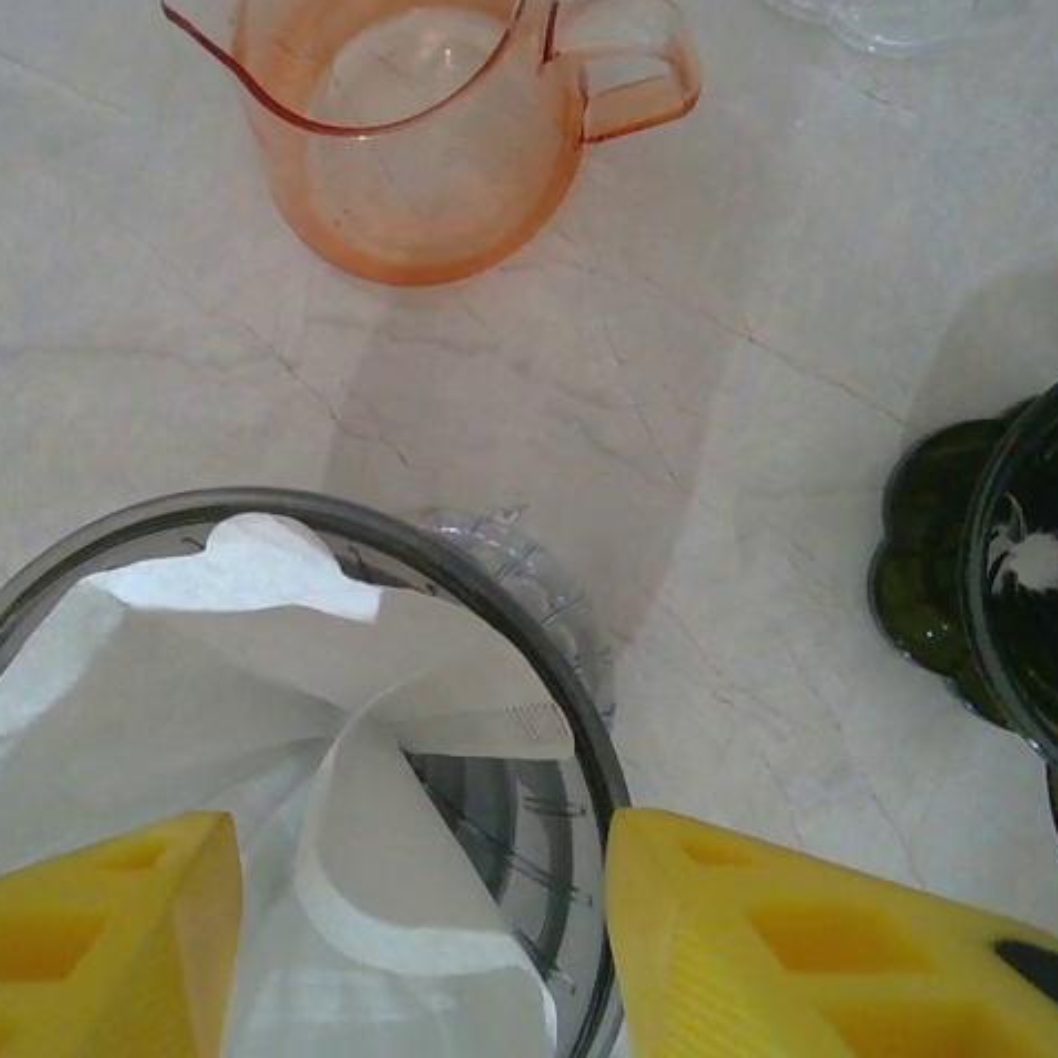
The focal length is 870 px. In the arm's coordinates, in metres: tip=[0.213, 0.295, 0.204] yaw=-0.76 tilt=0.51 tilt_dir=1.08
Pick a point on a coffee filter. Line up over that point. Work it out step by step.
Coffee filter: at (196, 662)
Going straight down, the gripper lands at: (436, 814)
Offset right in the image ≈ -0.031 m
Offset up in the image ≈ 0.018 m
Image right, in the arm's axes = (cos(yaw), sin(yaw)) = (cos(-0.76), sin(-0.76)) = (0.725, -0.689)
Image up, in the arm's axes = (-sin(yaw), cos(yaw)) = (0.689, 0.725)
Move = offset right × image right + offset up × image up = -0.031 × (0.725, -0.689) + 0.018 × (0.689, 0.725) = (-0.010, 0.034) m
New position = tip + move = (0.213, 0.295) + (-0.010, 0.034) = (0.203, 0.329) m
Distance to move = √((-0.010)² + 0.034²) = 0.035 m
Lined up before the move (within 0.02 m)? 0.035 ≥ 0.02, so no
